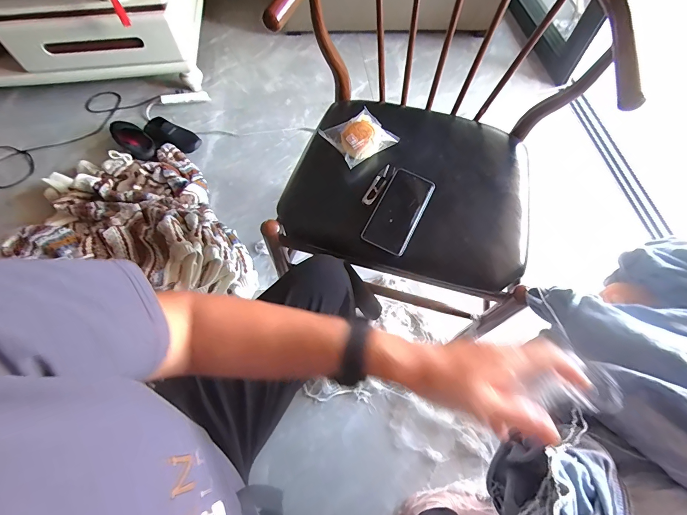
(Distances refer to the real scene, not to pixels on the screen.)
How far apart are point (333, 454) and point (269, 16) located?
0.846 m

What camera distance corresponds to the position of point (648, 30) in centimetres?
111.3

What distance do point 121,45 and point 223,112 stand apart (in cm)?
33.4

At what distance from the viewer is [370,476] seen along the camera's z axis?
772 mm

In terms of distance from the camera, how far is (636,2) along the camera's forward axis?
1046mm

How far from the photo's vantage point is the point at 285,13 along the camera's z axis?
0.501 m

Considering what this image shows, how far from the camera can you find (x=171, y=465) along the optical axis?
0.234 meters

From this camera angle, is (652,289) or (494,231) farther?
(494,231)

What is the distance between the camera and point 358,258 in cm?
62.0

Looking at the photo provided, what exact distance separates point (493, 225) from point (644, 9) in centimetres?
107.3

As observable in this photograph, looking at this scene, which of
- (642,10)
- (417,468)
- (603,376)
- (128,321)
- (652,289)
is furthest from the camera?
(642,10)

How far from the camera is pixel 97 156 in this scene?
1.096 m

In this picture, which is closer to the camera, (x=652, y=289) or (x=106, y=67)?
(x=652, y=289)

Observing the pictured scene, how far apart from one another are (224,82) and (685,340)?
1467mm

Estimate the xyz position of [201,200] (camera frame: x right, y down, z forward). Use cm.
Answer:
(-42.3, -17.0, 103.6)

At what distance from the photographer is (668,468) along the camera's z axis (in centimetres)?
30.4

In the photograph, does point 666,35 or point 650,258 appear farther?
point 666,35

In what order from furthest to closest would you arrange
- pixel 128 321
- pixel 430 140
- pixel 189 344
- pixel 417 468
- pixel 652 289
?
pixel 417 468, pixel 430 140, pixel 652 289, pixel 189 344, pixel 128 321

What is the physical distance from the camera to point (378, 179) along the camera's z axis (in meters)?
0.630

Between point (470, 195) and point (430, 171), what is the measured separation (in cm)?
8.4

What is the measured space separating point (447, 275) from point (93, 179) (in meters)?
1.010

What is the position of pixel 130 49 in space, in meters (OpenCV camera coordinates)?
(-0.660, -0.643, 1.076)

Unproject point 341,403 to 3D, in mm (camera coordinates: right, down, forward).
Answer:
(-5, 359, 856)
